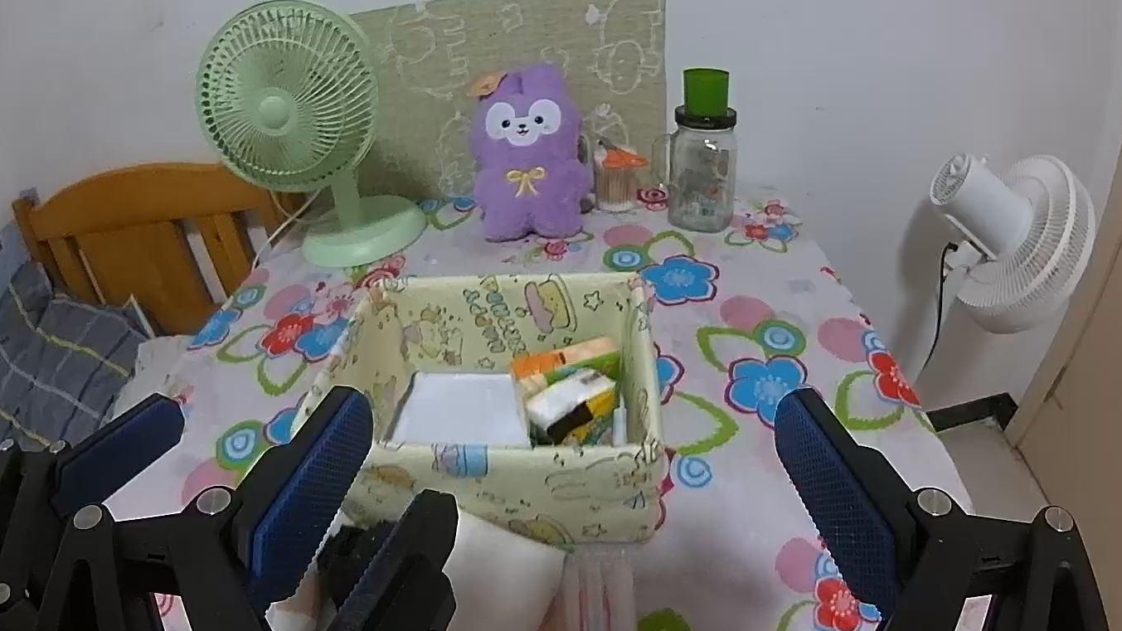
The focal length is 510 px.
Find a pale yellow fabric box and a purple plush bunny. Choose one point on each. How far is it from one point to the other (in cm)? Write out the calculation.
Pale yellow fabric box: pixel (412, 323), depth ≈ 37.0 cm
Purple plush bunny: pixel (532, 181), depth ≈ 58.0 cm
Difference across the image ≈ 15.4 cm
Depth difference = 58.0 - 37.0 = 21.0 cm
Straight-line distance = √(difference across the image² + depth difference²) = √(15.4² + 21.0²) = 26.0 cm
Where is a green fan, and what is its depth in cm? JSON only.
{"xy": [288, 84], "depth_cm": 42.8}
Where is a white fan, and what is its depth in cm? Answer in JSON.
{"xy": [1012, 278], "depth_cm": 51.8}
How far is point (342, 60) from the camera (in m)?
0.44
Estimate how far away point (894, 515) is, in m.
0.06
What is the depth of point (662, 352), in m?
0.42
